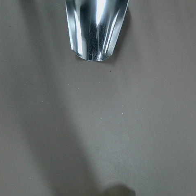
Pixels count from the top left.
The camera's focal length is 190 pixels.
Operator: For this image, determine the depth of the surface at 50,132. (in m) Digits only.
Robot: 0.350
Operator: Camera distance of the surface at 62,173, in m? Digits only.
Robot: 0.358
Operator: When you look at this picture and think about how far things are from the camera, which would you say is nearer, the metal scoop located at 96,28 or the surface at 5,132?
Robot: metal scoop located at 96,28
Operator: Say the depth of the surface at 29,134. (in m) Digits only.
Robot: 0.351
